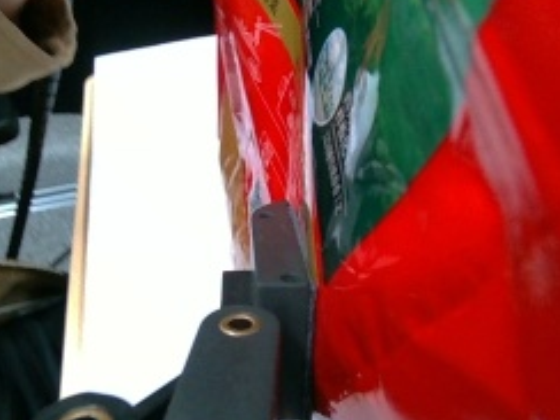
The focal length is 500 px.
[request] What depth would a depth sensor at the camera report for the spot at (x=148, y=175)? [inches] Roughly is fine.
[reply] about 14 inches
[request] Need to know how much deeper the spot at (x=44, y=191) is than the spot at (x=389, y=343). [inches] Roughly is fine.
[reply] about 53 inches
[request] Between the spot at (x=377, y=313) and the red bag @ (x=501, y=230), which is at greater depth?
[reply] the spot at (x=377, y=313)
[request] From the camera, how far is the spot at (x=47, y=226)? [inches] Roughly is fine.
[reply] about 52 inches
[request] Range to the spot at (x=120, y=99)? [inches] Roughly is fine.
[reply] about 17 inches
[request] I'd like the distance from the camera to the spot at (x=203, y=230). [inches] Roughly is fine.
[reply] about 12 inches
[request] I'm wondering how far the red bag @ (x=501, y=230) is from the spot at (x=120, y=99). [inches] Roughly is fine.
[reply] about 17 inches
